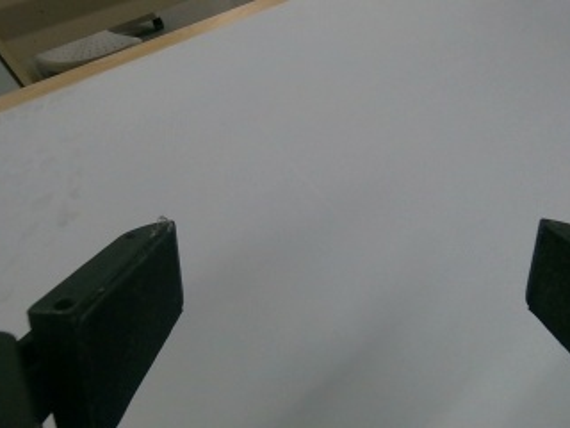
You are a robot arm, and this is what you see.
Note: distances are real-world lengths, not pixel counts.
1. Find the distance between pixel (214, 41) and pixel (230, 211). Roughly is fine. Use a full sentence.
Between pixel (214, 41) and pixel (230, 211), the distance is 236 millimetres.
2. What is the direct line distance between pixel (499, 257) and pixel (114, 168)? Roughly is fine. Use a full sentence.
The distance of pixel (499, 257) from pixel (114, 168) is about 245 millimetres.
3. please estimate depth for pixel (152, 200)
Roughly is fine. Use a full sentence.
Along the camera's viewing axis, pixel (152, 200) is 245 millimetres out.
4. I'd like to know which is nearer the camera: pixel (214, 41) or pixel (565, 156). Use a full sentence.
Comparing pixel (214, 41) with pixel (565, 156), the nearer to the camera is pixel (565, 156).
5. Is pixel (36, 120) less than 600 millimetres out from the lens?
yep
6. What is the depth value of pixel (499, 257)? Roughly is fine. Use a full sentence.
Seen from the camera, pixel (499, 257) lies at a depth of 177 millimetres.
